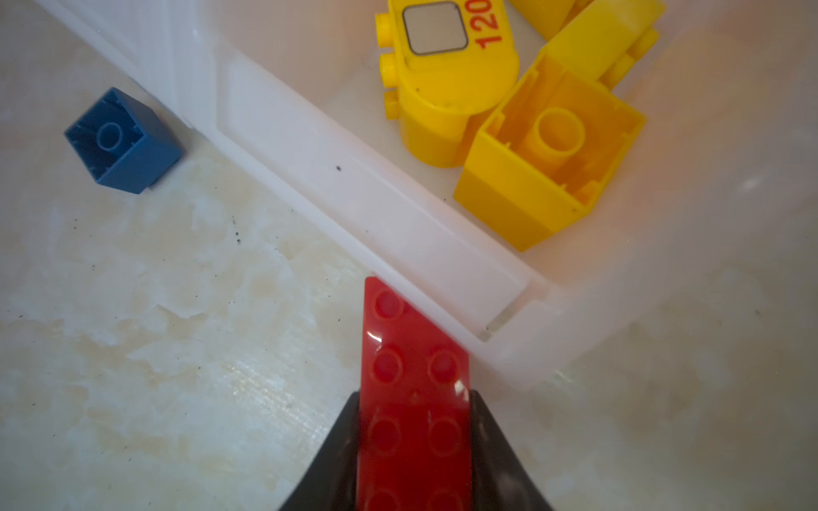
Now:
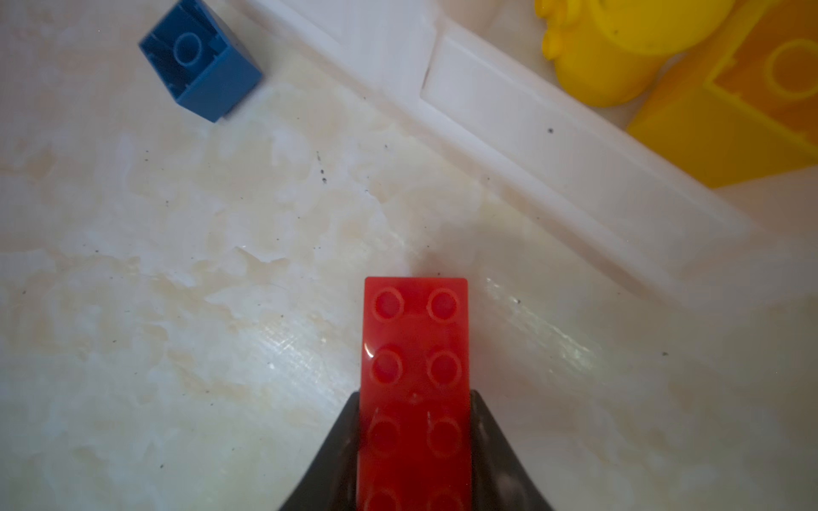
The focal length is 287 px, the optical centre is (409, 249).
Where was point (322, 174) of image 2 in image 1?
[237, 236]
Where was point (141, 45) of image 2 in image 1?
[66, 134]
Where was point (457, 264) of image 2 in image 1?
[355, 310]
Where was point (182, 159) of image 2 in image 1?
[109, 227]
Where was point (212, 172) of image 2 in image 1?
[137, 237]
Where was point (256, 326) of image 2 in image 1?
[175, 379]
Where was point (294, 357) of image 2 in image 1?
[210, 406]
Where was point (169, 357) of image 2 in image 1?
[89, 415]
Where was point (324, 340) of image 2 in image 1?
[238, 387]
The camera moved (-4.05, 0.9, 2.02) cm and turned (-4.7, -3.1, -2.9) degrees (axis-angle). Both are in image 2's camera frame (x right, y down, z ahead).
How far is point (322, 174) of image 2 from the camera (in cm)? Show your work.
Match in image 1: (237, 236)
Lens distortion: small
Corrected for the turn = (237, 236) rotated by (4.7, 3.1, 2.9) degrees = (258, 205)
Disparity in x = 258 - 322 = -64 px
Pixels from centre = 258 - 409 = -151 px
Depth = (focal length × move right - pixels from centre × move ahead) / disparity = (287 × (-4.05) - (-151) × 2.02) / (-64) = (-1162.35 - (-305.02)) / (-64) = -857.33 / (-64) = 13.4 cm
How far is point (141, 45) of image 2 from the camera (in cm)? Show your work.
Match in image 1: (66, 134)
Lens distortion: small, but non-square pixels can throw off triangulation
Depth by eye ≈ 11.8 cm
